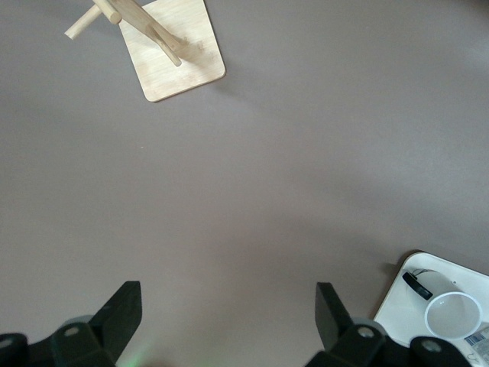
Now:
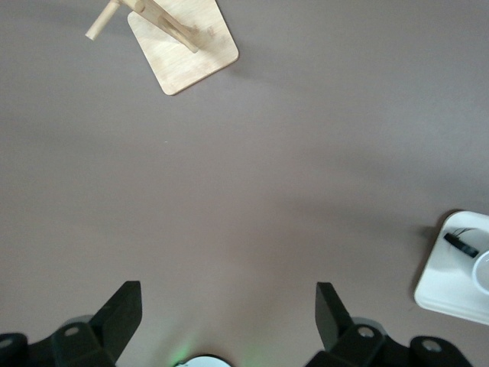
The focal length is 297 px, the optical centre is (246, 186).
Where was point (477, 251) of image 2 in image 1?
[431, 294]
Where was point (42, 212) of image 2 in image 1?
[0, 203]
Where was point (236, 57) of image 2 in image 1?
[222, 74]
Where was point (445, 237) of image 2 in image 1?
[403, 276]
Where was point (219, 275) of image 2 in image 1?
[179, 289]
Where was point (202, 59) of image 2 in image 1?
[188, 71]
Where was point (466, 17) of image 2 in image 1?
[441, 70]
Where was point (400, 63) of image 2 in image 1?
[379, 103]
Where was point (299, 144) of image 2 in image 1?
[274, 168]
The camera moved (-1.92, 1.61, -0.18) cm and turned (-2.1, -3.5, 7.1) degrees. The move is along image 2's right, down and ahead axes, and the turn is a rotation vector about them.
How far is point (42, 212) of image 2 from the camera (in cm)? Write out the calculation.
In image 1: (0, 203)
Lens distortion: small
Without the rotation = (0, 203) rotated by (2.1, 3.5, -7.1) degrees = (33, 219)
Shift in x = 33 - 42 = -9 px, too small to triangulate
Depth ~ 67.6 cm
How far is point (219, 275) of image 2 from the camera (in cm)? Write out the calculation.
In image 1: (179, 289)
Lens distortion: small
Without the rotation = (179, 289) rotated by (2.1, 3.5, -7.1) degrees = (211, 282)
Shift in x = 211 - 219 = -8 px, too small to triangulate
Depth ~ 66.4 cm
